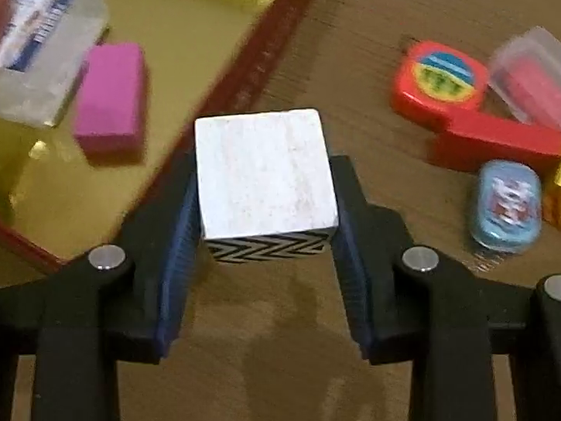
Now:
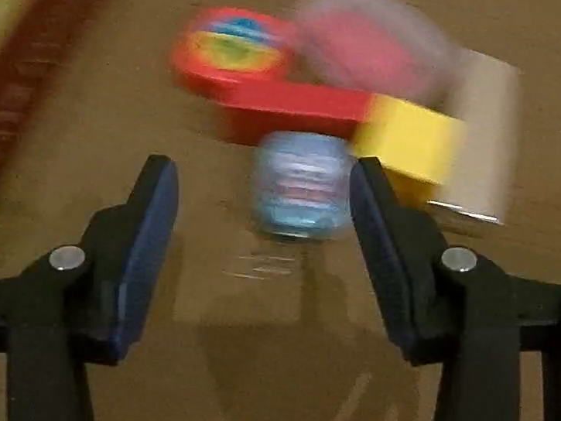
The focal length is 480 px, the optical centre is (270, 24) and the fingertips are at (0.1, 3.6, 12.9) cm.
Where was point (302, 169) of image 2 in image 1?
[514, 194]
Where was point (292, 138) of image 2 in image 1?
[503, 166]
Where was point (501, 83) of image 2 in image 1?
out of view
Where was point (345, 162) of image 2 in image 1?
[538, 190]
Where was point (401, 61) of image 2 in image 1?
out of view
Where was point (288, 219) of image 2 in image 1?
[502, 235]
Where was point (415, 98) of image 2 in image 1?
out of view
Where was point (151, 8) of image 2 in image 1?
[351, 32]
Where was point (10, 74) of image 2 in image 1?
[242, 80]
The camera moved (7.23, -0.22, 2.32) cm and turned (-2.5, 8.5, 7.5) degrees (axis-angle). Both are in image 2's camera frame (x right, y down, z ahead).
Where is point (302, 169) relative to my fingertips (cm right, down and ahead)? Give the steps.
In image 1: (514, 194)
Lens distortion: too large to triangulate
Depth by eye ≈ 17.2 cm
Right of the camera ≈ 1.2 cm
Down from the camera ≈ 5.4 cm
Offset = (right, down, depth) - fingertips = (1.2, 5.4, 17.2) - (0.1, 3.6, 12.9) = (1.1, 1.8, 4.3) cm
Between the fingers? no
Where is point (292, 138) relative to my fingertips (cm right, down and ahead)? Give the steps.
In image 1: (503, 166)
Lens distortion: too large to triangulate
Depth by eye ≈ 18.2 cm
Right of the camera = (x - centre x) × depth / focal length = (292 - 270) × 18.2 / 480 = 0.8 cm
Down from the camera = (y - centre y) × depth / focal length = (138 - 24) × 18.2 / 480 = 4.3 cm
Offset = (right, down, depth) - fingertips = (0.8, 4.3, 18.2) - (0.1, 3.6, 12.9) = (0.7, 0.7, 5.3) cm
Between the fingers? no
